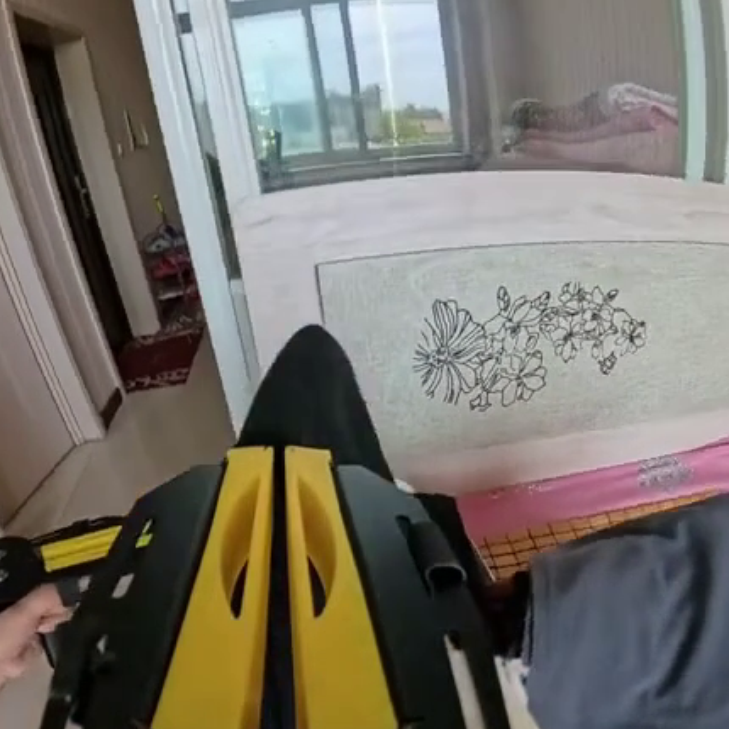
the spot at [645, 333] minus the spot at [389, 672] depth (cm) = 67.4
the spot at [368, 234] minus the spot at [204, 665] depth (cm) = 57.7
the spot at [511, 322] minus the spot at [365, 585] depth (cm) = 62.2
